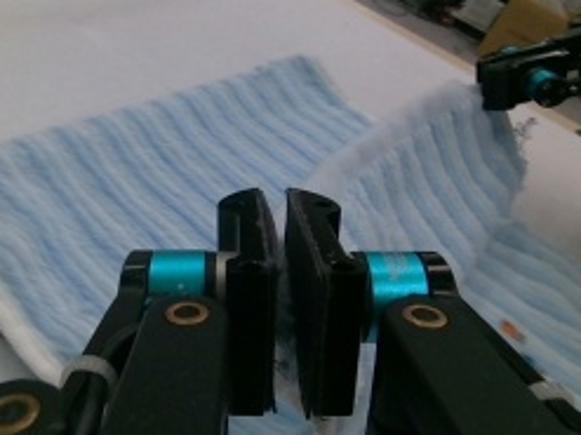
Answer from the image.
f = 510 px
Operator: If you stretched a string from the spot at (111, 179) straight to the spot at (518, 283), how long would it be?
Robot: Approximately 8.2 in
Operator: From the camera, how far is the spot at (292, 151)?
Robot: Approximately 11.3 in
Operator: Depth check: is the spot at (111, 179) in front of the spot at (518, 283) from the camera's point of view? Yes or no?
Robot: Yes
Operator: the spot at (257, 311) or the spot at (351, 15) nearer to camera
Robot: The spot at (257, 311)
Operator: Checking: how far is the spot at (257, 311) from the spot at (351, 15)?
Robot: Approximately 20.4 in
